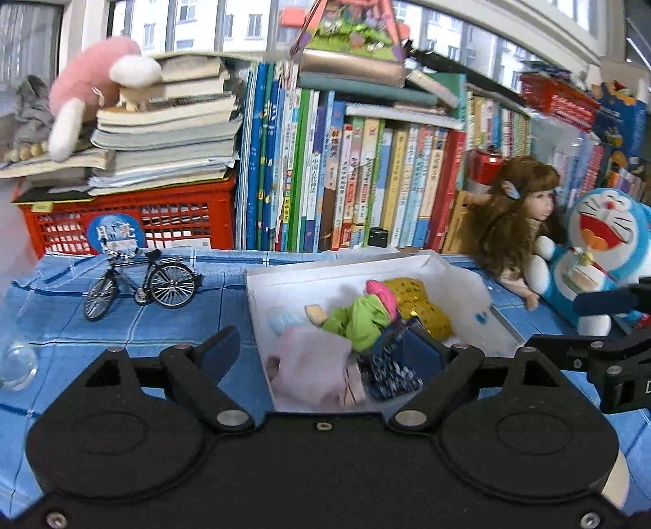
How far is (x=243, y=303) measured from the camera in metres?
0.370

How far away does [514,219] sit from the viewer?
1.408ft

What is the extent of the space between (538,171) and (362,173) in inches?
11.72

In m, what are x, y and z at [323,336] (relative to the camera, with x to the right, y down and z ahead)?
(0.000, 0.072, 0.268)

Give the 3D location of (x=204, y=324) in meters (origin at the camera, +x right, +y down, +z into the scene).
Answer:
(-0.137, 0.078, 0.328)

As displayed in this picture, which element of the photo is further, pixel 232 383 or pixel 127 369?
pixel 232 383

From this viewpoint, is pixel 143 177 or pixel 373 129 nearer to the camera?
pixel 143 177

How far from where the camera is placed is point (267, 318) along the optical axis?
350 millimetres

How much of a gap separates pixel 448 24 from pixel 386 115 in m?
0.460

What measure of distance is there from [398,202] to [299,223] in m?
0.176

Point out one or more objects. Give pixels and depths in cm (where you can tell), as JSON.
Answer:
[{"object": "model bicycle", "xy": [142, 285], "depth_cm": 35.2}, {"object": "white box", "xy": [260, 285], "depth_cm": 39.1}, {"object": "glass ball", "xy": [16, 366]}, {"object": "navy patterned pouch", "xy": [393, 370], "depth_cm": 26.8}, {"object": "pink plush", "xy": [89, 90], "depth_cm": 26.0}, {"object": "gold sequin pouch", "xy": [419, 305], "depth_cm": 34.5}]

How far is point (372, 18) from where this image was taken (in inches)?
15.08

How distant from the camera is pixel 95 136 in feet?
0.930

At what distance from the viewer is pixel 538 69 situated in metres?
0.465

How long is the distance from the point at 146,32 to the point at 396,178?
65.6 centimetres

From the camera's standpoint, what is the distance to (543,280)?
40.1cm

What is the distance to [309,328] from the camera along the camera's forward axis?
0.278m

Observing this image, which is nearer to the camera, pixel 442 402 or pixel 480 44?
pixel 442 402
